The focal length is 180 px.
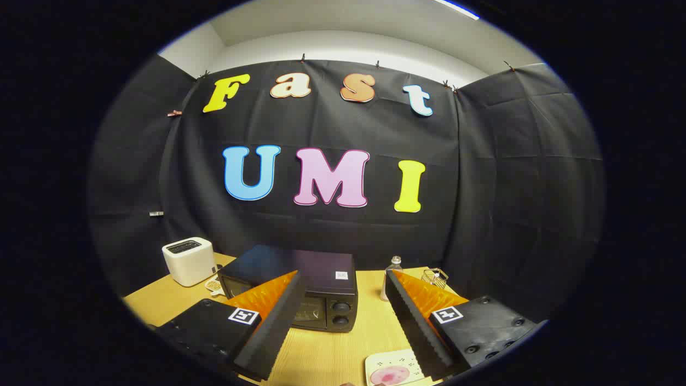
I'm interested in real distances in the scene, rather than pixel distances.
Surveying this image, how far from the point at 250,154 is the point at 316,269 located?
28.35 inches

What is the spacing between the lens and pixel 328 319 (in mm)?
295

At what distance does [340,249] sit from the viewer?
84.6 centimetres

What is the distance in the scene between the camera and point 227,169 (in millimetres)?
786

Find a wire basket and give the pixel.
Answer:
(434, 277)

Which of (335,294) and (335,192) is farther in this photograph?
(335,192)

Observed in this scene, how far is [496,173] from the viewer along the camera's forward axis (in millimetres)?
719

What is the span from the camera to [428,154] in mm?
918

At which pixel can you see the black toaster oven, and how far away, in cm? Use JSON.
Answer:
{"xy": [318, 277], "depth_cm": 35.2}

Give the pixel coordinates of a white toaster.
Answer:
(188, 260)

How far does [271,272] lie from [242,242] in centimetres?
57.9

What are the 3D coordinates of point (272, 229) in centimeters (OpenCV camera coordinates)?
(-34.6, 20.3, 81.2)

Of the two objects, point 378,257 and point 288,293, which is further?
point 378,257

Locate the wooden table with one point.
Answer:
[329,351]

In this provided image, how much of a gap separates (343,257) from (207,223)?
2.600 ft

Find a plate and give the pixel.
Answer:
[392, 369]

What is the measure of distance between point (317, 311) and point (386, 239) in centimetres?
64.2

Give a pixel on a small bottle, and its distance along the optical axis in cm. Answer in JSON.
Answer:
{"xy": [396, 265], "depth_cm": 49.6}

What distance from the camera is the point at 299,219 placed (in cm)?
82.8

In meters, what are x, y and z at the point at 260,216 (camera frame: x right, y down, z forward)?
(-0.402, 0.129, 0.806)

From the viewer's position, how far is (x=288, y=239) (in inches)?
32.28

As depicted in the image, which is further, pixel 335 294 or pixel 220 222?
pixel 220 222

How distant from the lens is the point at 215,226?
768 mm
